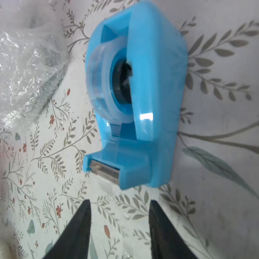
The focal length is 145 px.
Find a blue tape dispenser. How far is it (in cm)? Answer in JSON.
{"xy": [133, 100], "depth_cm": 7.9}
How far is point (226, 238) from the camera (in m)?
0.080
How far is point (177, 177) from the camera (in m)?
0.098
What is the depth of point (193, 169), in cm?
9.1
